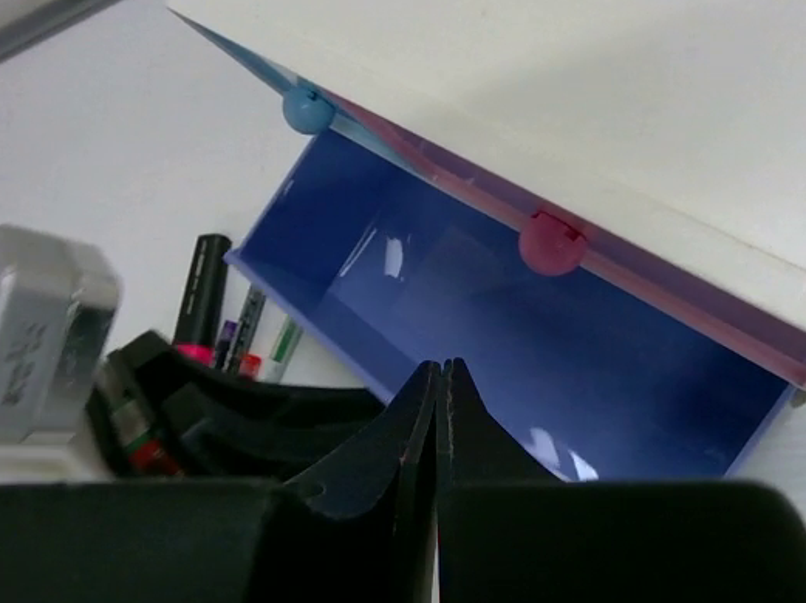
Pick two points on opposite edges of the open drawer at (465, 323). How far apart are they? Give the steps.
Real size ≈ 24.4 cm
Opposite edges: (264, 213), (729, 469)
Size in pixels = √((729 - 264)² + (469 - 213)²) = 531 px
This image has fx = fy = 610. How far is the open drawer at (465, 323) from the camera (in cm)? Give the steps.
Distance = focal length · real size / size in pixels = 610 · 24.4 / 531 = 28.0 cm
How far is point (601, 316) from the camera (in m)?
0.283
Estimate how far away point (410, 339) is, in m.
0.322
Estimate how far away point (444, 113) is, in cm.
15.3
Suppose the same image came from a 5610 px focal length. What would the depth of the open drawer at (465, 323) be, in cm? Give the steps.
Distance = focal length · real size / size in pixels = 5610 · 24.4 / 531 = 257.8 cm
